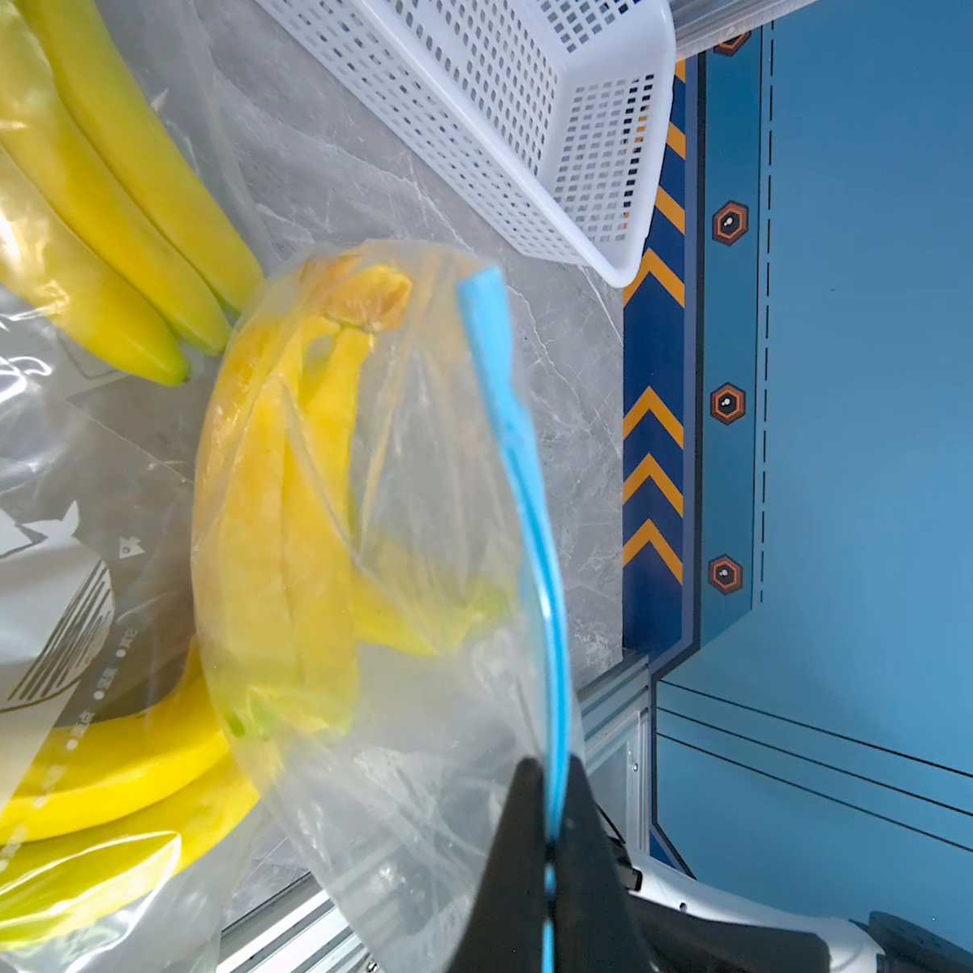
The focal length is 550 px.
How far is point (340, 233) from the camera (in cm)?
36.7
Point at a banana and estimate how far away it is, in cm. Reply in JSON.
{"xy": [101, 92], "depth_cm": 23.8}
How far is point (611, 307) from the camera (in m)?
0.637
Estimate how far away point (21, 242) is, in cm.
21.8
